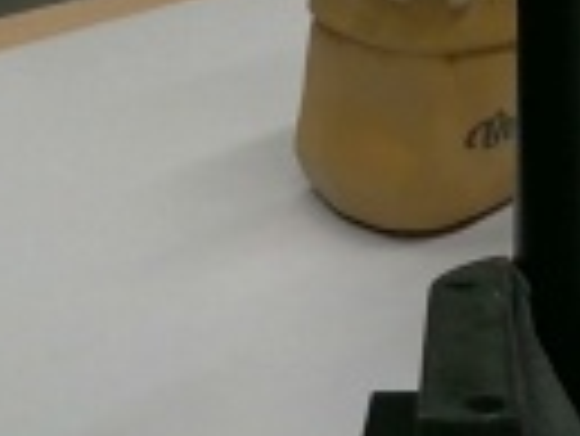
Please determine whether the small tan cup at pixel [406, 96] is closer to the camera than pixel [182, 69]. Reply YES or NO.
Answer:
YES
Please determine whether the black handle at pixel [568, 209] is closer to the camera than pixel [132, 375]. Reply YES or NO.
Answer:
YES
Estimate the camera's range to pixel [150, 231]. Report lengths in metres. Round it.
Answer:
0.32 m
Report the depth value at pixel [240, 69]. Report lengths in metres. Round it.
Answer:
0.43 m
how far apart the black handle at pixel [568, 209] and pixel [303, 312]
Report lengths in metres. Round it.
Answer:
0.19 m
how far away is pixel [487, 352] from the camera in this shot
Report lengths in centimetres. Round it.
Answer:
7 cm
